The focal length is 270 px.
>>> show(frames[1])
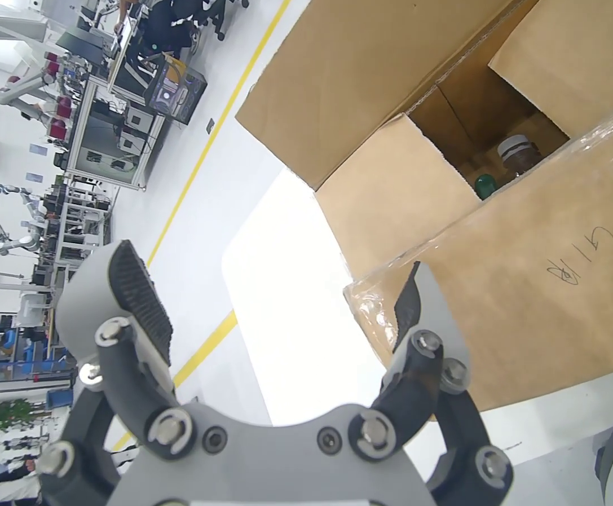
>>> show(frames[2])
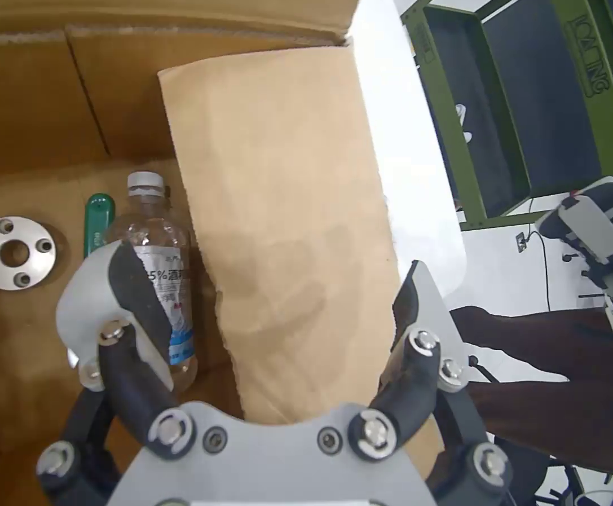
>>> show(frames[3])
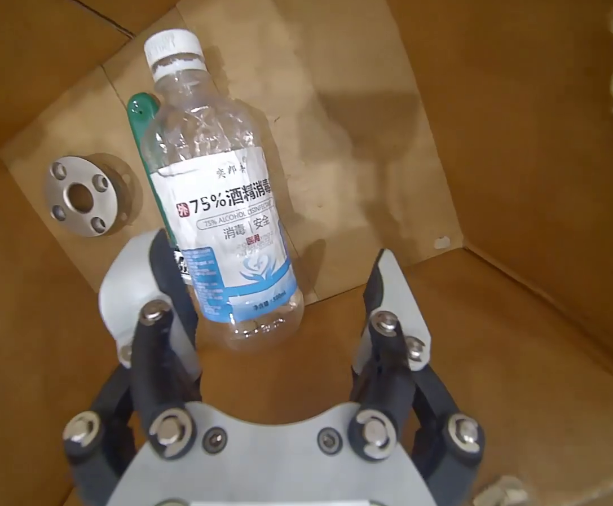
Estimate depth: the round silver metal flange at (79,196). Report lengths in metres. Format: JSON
{"value_m": 0.18}

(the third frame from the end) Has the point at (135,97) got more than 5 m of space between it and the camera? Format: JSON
{"value": false}

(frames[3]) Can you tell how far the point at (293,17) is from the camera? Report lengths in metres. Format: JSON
{"value_m": 0.16}

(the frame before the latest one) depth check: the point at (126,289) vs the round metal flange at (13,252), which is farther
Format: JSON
{"value": "round metal flange at (13,252)"}

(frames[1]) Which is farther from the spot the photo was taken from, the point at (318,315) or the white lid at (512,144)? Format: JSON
{"value": "point at (318,315)"}

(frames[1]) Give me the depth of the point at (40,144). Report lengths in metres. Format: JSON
{"value_m": 4.85}

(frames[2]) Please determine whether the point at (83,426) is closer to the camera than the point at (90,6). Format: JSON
{"value": true}

